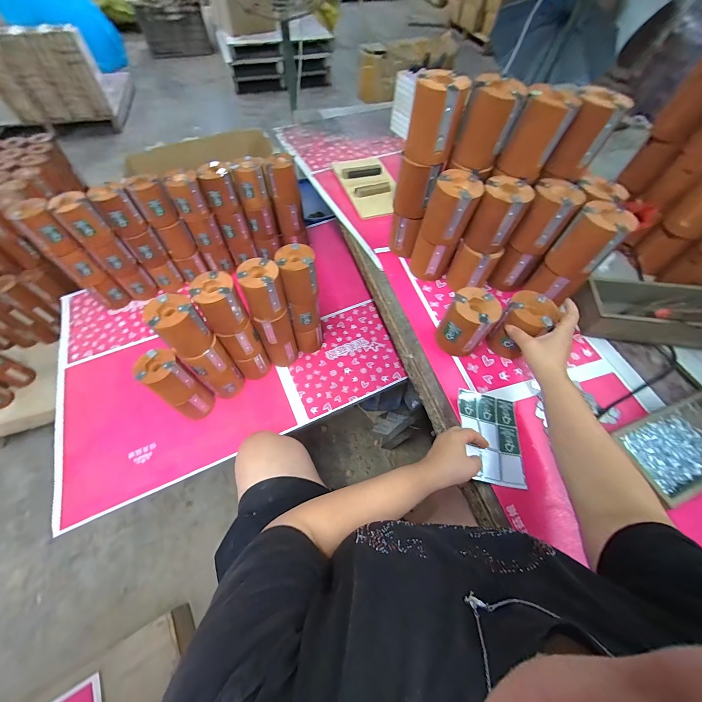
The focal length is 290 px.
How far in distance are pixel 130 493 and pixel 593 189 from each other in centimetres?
106.9

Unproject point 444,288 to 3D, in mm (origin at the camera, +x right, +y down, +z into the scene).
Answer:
(199, -133, 631)

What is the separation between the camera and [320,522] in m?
0.307

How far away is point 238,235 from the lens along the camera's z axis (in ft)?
2.823

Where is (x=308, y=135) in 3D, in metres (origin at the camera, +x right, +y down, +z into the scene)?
(-0.134, -0.684, 0.934)

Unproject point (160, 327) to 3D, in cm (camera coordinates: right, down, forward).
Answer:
(-31.6, -4.0, 48.9)

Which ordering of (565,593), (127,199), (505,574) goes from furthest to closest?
(127,199) > (505,574) > (565,593)

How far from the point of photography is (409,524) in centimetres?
28.5

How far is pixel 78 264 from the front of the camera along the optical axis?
2.459 feet

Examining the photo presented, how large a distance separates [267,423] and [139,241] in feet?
1.949

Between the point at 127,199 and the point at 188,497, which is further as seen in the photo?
the point at 188,497

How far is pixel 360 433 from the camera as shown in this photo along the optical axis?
1148 millimetres

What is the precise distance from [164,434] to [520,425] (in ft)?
2.480

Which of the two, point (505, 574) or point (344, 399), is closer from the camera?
point (505, 574)

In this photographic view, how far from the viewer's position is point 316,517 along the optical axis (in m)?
0.309

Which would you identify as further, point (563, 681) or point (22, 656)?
point (22, 656)

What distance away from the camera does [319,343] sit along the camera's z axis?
79.5 cm

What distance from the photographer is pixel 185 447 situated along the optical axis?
691 millimetres

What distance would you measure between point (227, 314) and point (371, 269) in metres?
0.320

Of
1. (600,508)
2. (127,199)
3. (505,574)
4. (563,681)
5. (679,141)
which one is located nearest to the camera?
(563,681)

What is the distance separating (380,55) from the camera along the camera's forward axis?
125.7 cm

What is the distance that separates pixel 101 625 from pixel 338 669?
1155 mm

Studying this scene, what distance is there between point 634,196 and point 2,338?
2084mm
